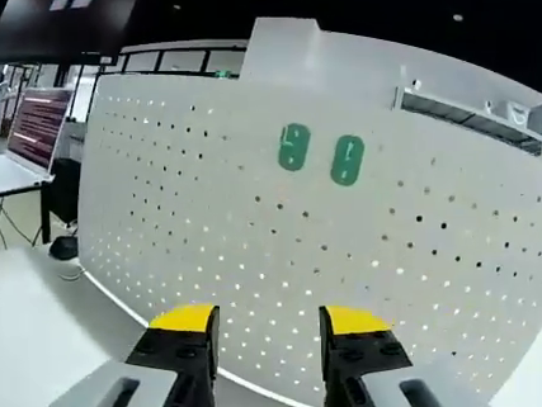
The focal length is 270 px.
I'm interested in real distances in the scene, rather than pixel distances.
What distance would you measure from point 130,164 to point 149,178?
0.045m

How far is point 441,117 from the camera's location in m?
2.098

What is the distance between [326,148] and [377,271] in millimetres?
123

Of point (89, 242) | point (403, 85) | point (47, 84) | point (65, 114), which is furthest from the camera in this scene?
point (47, 84)

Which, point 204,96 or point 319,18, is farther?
point 319,18

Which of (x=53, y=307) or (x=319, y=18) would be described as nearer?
(x=53, y=307)

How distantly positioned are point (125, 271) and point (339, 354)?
1.247 feet

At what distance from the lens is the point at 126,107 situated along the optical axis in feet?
1.068

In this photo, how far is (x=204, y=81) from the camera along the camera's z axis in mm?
273

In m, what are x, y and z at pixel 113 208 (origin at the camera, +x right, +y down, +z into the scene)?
(-0.235, 0.012, 0.354)

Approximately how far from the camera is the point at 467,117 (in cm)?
182.7

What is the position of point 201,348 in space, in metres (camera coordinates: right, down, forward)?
(-0.022, 0.046, 0.074)

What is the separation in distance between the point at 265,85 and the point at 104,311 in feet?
1.342

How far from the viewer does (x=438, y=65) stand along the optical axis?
84.89 inches

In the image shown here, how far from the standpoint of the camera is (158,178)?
31.1 cm

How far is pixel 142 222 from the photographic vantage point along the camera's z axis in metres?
0.330

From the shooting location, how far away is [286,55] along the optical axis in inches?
100.59
